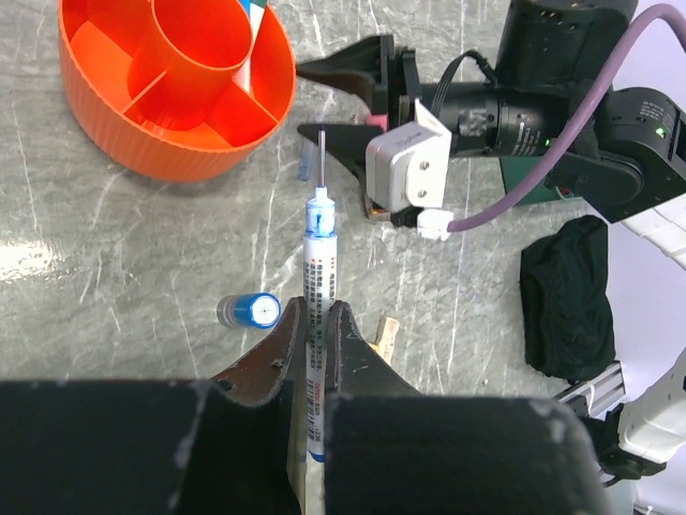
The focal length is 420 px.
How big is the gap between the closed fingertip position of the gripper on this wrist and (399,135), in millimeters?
142

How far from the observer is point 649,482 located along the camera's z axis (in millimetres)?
831

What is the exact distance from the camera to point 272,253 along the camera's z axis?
15.76 inches

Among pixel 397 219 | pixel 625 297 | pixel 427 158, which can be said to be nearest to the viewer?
pixel 427 158

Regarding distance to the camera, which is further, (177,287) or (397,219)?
(177,287)

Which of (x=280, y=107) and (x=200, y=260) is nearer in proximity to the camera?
(x=280, y=107)

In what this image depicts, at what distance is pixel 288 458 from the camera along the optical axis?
7.7 centimetres

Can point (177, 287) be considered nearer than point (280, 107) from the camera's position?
No

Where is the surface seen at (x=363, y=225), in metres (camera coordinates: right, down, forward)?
(0.025, -0.039, 0.474)

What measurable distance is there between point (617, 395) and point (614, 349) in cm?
9.1

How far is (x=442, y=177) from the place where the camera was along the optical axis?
25.4cm

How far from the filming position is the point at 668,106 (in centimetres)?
28.7

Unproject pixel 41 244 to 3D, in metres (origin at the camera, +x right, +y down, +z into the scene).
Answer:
(-0.210, -0.011, 0.291)

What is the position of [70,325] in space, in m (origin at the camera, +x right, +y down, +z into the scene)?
(-0.193, 0.047, 0.296)

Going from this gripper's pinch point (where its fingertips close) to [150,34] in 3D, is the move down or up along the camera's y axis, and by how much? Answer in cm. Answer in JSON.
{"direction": "up", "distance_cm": 15.1}

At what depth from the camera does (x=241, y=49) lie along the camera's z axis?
279 mm

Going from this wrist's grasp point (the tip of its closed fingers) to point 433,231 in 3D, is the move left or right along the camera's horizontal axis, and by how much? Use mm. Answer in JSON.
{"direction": "right", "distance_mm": 63}

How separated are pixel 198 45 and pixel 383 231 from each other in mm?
273

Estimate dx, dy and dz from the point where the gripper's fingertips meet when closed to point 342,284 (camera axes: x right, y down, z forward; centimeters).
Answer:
(0.7, 0.8, 29.8)

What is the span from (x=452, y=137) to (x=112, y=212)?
26.3 centimetres

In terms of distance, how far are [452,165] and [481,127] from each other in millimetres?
292

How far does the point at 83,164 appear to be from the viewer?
31.1 cm

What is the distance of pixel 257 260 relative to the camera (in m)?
0.39

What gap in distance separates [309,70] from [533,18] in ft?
0.54

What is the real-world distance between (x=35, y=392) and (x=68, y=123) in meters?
0.34

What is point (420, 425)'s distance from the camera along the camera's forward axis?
3.2cm

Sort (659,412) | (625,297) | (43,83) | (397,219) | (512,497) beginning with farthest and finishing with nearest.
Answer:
(625,297), (659,412), (43,83), (397,219), (512,497)
